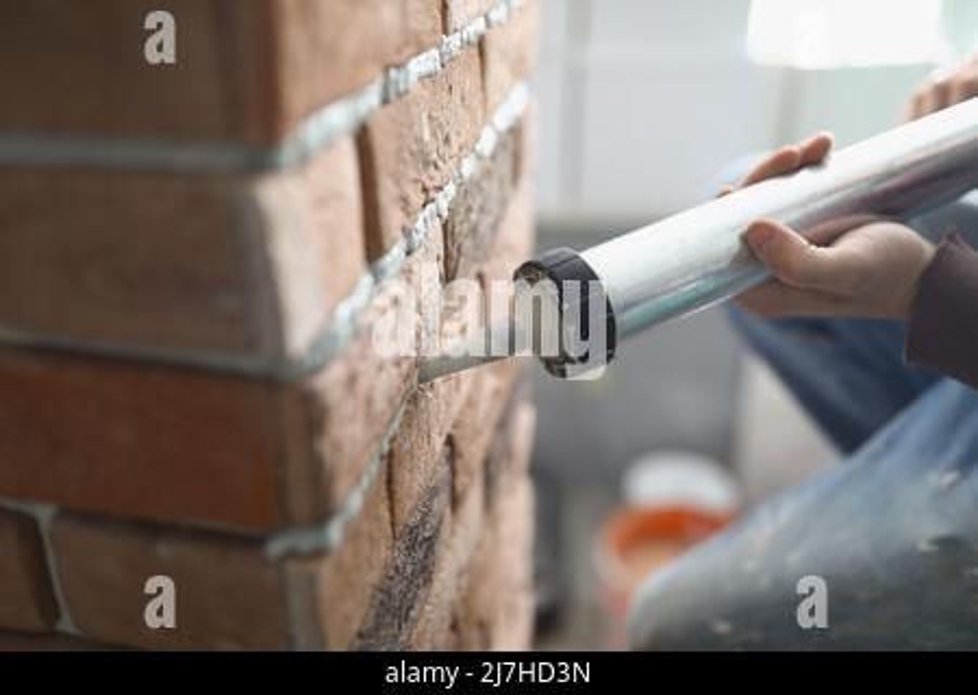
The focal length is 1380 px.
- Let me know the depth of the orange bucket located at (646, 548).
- Roughly 258 centimeters
